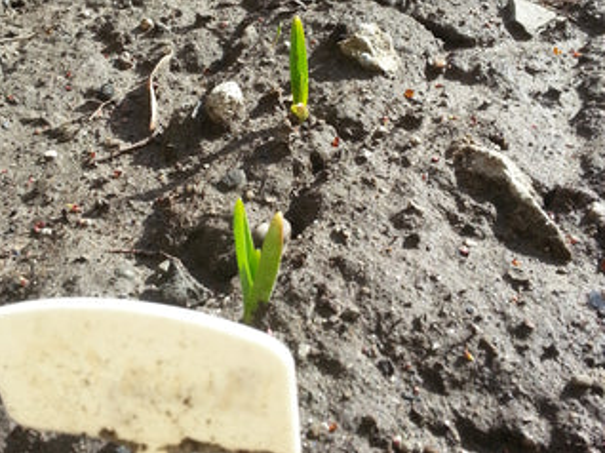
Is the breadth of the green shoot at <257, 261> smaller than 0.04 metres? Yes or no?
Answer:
Yes
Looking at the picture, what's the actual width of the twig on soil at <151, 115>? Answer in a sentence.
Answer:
The estimated width of the twig on soil at <151, 115> is 0.006 metres.
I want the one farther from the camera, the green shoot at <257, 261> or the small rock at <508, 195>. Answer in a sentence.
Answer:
Depth comparison of the green shoot at <257, 261> and the small rock at <508, 195>: the farther is the small rock.
